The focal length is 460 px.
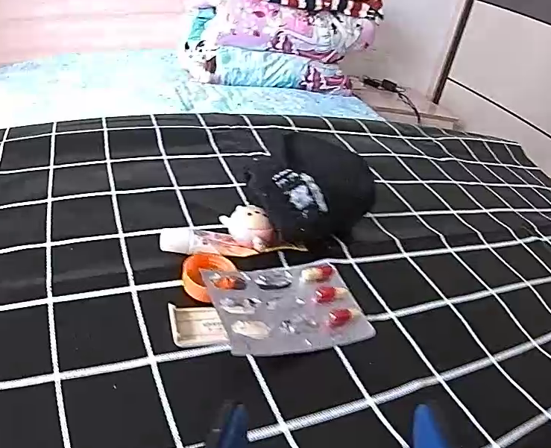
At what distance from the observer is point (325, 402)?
20.2 cm

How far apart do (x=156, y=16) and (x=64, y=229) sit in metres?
1.631

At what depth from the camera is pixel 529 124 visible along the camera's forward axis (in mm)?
1790

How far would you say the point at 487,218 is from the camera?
1.316 feet

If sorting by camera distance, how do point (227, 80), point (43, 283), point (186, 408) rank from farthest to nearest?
point (227, 80)
point (43, 283)
point (186, 408)

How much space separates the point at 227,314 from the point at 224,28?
1409 mm

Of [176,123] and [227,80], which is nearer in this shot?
[176,123]

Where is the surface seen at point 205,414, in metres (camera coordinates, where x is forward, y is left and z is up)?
(0.185, 0.032, -0.081)

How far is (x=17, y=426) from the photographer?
0.159 metres

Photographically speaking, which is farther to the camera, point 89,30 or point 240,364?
point 89,30

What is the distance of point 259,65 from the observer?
1.508 metres

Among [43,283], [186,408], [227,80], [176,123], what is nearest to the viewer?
[186,408]

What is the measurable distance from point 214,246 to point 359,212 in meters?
0.102

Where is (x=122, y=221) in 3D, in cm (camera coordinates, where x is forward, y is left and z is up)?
(29.2, 10.1, 0.4)

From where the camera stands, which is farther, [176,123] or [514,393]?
[176,123]

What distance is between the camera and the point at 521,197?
1.546 feet

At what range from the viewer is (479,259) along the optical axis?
1.107 feet

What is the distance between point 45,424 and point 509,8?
2.317 meters

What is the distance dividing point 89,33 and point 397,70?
4.741 ft

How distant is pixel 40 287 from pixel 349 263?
0.193 metres

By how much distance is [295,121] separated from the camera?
1.568ft

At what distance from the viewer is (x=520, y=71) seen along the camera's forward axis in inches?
71.00

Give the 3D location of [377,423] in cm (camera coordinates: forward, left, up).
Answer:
(19.5, -4.7, -9.3)
